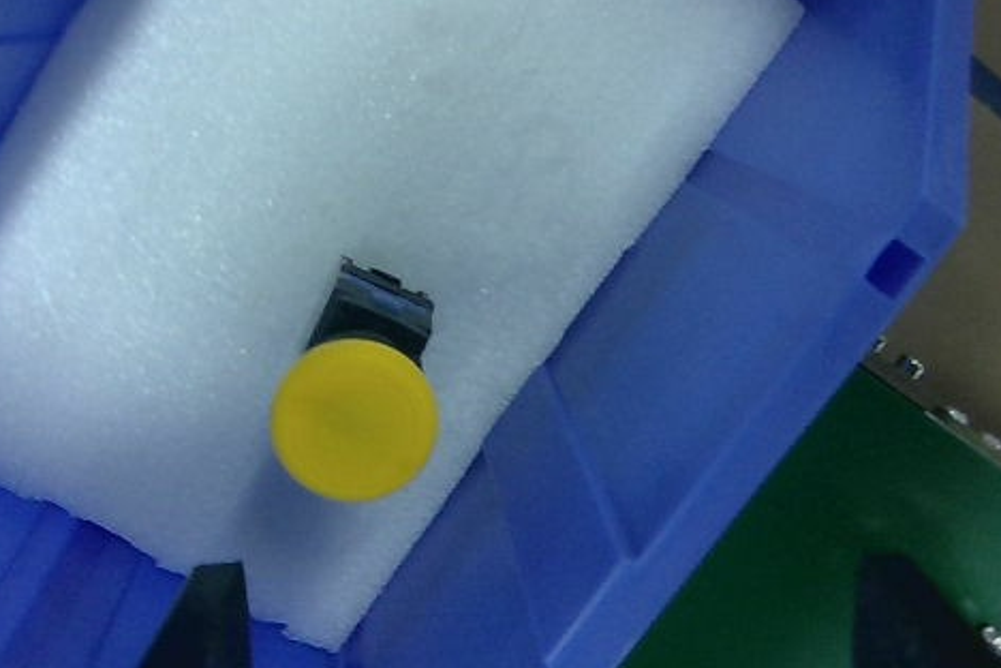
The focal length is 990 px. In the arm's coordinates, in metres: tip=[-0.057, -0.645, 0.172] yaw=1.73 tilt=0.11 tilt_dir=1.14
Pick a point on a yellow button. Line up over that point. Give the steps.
Yellow button: at (353, 420)
Spot straight below the gripper: (465, 334)
Gap right in the image: about -0.032 m
Gap up in the image: about 0.004 m
Image right, in the arm's axes = (cos(yaw), sin(yaw)) = (cos(1.73), sin(1.73)) = (-0.159, 0.987)
Image up, in the arm's axes = (-sin(yaw), cos(yaw)) = (-0.987, -0.159)
Move = gap right * image right + gap up * image up = -0.032 * (-0.159, 0.987) + 0.004 * (-0.987, -0.159) = (0.001, -0.032) m
Goal = tip + move = (-0.057, -0.645) + (0.001, -0.032) = (-0.056, -0.677) m
Length of the move = sqrt(0.001^2 + (-0.032)^2) = 0.032 m
Lined up to begin with (within 0.02 m)? 0.032 >= 0.02, so no
